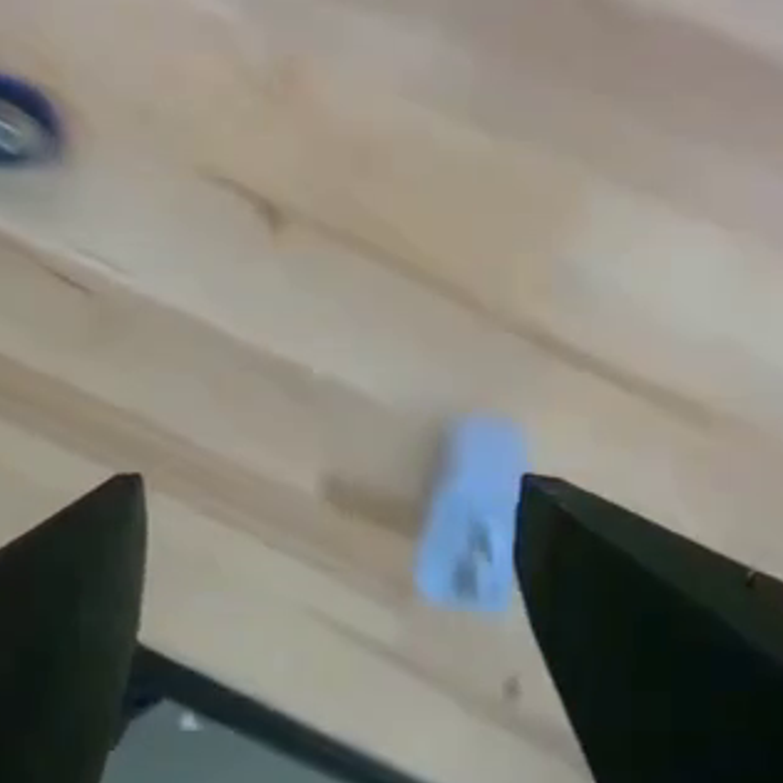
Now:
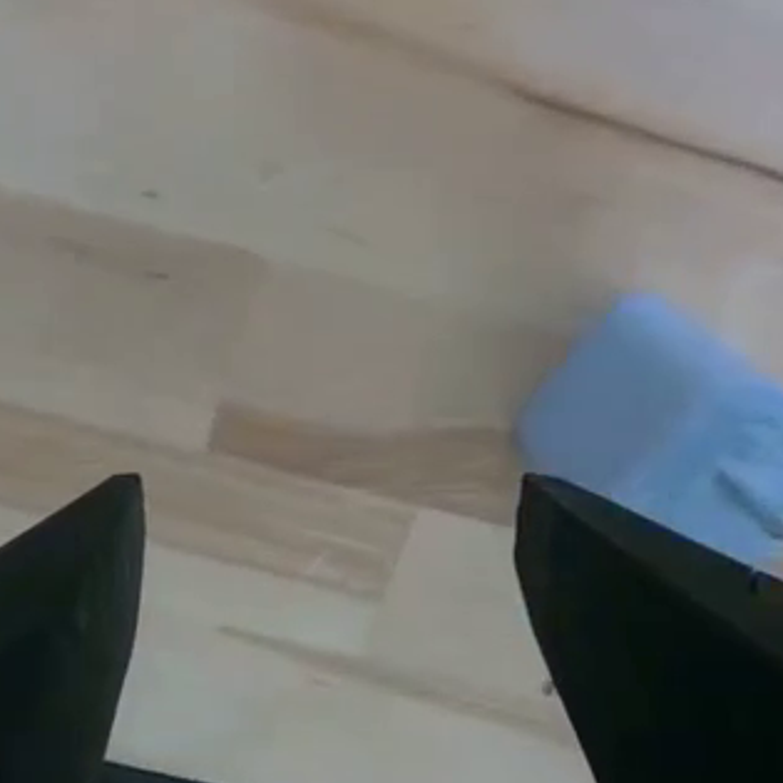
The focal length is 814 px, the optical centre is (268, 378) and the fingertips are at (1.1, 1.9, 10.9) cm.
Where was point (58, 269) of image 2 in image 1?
[251, 379]
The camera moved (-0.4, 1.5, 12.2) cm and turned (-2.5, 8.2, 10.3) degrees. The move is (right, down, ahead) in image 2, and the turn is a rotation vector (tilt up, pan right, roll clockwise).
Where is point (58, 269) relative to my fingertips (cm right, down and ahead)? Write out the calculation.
Same point in image 1: (251, 379)
Lens distortion: small
Without the rotation = (251, 379) rotated by (2.5, -8.2, -10.3) degrees = (131, 357)
Disparity in y = 357 − 269 = 88 px
Pixels from centre = 357 − 378 = -21 px
Depth = (focal length × move down − pixels from centre × move ahead) / disparity = (814 × 1.5 − (-21) × 12.2) / 88 = (1221 − (-256.2)) / 88 = 1477.2 / 88 = 16.8 cm
Right of the camera = (x − centre x) × depth / focal length = (58 − 268) × 16.8 / 814 = -4.3 cm
Down from the camera = (y − centre y) × depth / focal length = (269 − 378) × 16.8 / 814 = -2.2 cm
From the fingertips = (right, down, depth) − fingertips = (-4.3, -2.2, 16.8) − (1.1, 1.9, 10.9) = (-5.4, -4.1, 5.9) cm
Is that point where the fingertips would close? no
